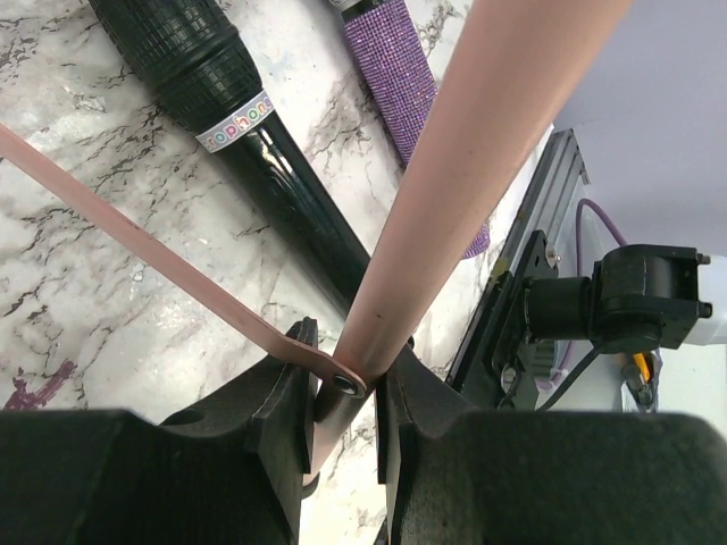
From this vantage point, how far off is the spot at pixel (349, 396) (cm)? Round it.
Roughly 12 cm from the viewpoint.

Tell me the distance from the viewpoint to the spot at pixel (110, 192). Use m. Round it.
Approximately 0.18 m.

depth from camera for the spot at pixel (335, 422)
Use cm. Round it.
Looks like 13 cm.

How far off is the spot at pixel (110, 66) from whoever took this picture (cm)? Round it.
It's 18 cm away.

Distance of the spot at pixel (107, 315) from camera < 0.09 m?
Nope.

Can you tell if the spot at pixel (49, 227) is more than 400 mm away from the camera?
Nope.

